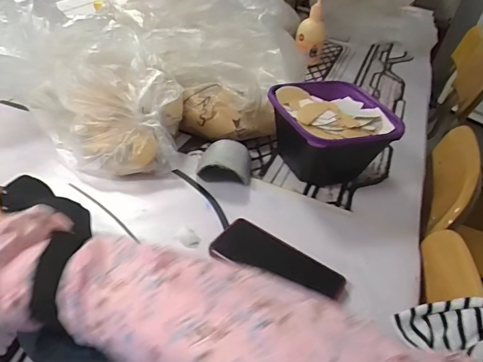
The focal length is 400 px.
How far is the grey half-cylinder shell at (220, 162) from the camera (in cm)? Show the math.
Edge pixels: (197, 166), (251, 166)
Real span ≈ 8.7 cm
Span in the image = 251 − 197 = 54 px
Distance = focal length × real span / span in the image = 400 × 8.7 / 54 = 64.4 cm
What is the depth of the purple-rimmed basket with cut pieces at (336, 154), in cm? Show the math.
Edge pixels: (275, 133), (404, 133)
Real span ≈ 21.7 cm
Span in the image = 404 − 275 = 129 px
Distance = focal length × real span / span in the image = 400 × 21.7 / 129 = 67.3 cm
